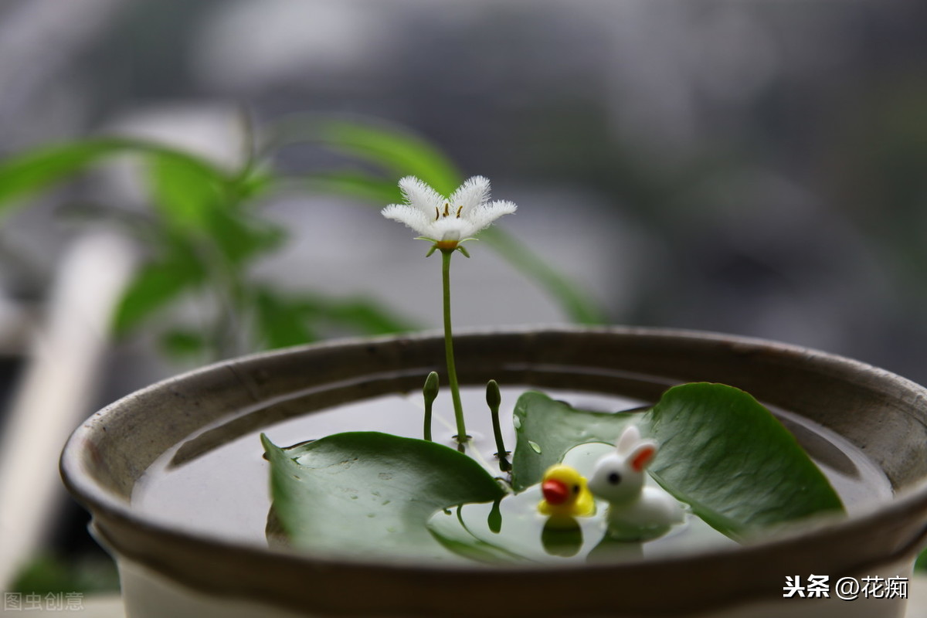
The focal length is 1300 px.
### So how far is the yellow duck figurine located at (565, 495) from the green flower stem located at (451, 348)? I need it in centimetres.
6.4

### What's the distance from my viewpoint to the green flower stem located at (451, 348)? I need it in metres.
0.318

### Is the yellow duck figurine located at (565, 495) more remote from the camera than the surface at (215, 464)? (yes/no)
No.

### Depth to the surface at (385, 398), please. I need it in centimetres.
35.0

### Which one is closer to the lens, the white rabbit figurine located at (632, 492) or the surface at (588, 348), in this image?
white rabbit figurine located at (632, 492)

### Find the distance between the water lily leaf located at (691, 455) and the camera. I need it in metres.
0.287

